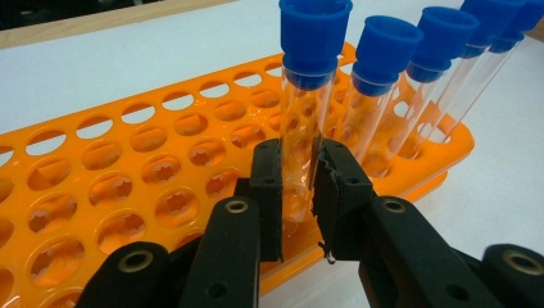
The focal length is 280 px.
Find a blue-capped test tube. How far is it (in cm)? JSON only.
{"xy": [391, 36], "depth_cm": 7.4}
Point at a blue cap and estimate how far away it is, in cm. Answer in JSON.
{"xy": [314, 18], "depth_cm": 5.4}
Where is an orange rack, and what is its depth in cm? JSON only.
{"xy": [119, 171], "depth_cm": 12.8}
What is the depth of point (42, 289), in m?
0.097
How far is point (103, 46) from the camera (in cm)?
28.5
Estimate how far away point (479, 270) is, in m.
0.059
